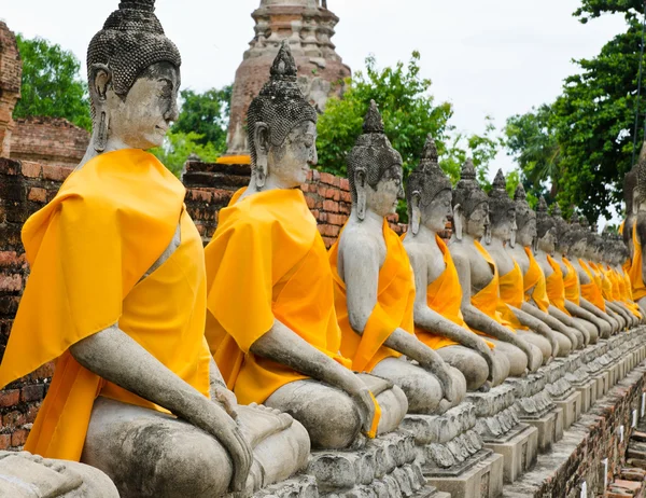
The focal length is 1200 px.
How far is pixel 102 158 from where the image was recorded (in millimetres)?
3428

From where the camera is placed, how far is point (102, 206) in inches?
127

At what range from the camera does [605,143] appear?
23172 mm

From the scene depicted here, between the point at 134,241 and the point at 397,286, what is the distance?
254 cm

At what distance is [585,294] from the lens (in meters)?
14.0

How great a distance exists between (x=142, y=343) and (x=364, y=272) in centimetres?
217

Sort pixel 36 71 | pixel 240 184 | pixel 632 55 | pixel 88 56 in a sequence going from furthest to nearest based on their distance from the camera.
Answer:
pixel 36 71 > pixel 632 55 > pixel 240 184 > pixel 88 56

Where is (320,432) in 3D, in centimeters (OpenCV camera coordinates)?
(-1, 67, 437)

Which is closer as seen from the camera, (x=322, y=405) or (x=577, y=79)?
(x=322, y=405)

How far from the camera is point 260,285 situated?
436 cm

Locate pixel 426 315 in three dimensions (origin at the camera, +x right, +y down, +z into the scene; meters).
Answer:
(0.56, 0.36, 6.50)

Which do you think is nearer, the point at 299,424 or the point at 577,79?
the point at 299,424

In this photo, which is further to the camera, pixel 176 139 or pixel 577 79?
pixel 176 139

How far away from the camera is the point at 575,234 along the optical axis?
14.1 m

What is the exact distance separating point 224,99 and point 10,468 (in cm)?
4364

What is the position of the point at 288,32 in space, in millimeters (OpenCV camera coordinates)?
(-816, -5036, 27922)

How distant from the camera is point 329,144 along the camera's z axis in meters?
15.3

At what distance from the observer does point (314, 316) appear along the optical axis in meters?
4.68

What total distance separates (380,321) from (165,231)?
2.28 metres

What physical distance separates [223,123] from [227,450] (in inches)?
1686

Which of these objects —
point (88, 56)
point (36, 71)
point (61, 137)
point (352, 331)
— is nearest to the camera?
point (88, 56)

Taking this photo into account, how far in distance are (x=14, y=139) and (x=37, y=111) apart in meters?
16.3

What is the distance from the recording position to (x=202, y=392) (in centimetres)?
360
